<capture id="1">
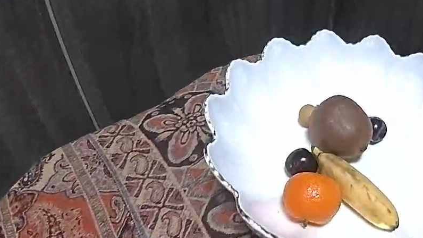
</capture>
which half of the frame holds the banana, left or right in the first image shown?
Right.
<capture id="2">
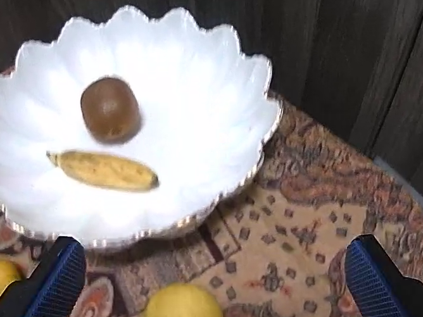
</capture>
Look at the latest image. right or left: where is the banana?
Left.
